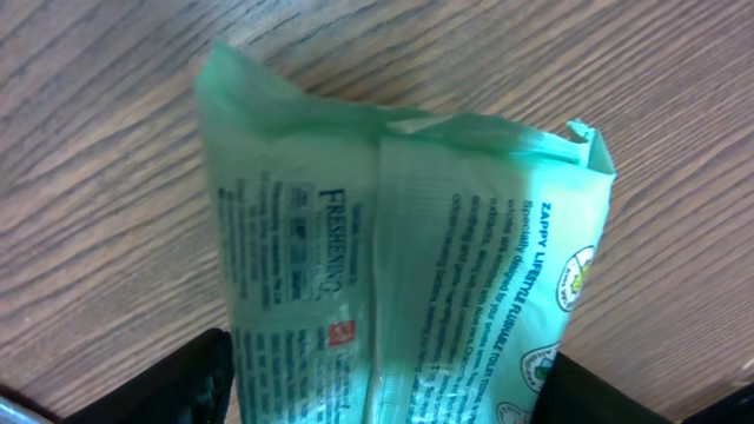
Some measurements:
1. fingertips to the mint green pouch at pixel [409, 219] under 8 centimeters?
yep
